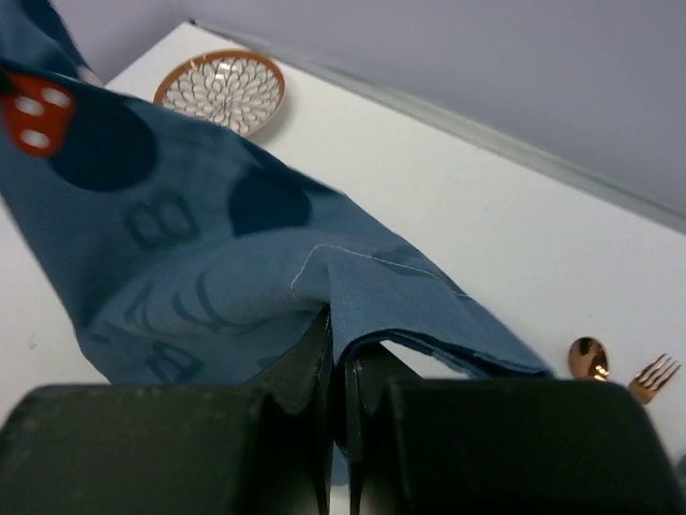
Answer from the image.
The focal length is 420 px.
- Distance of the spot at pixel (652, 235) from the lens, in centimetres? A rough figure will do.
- 54 centimetres
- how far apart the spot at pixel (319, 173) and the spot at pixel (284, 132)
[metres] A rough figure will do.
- 0.11 metres
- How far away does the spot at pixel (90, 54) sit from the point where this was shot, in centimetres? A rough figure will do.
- 72 centimetres
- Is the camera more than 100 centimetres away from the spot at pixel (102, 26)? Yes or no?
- no
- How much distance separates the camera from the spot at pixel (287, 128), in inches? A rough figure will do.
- 27 inches
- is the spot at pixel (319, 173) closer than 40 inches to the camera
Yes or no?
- yes
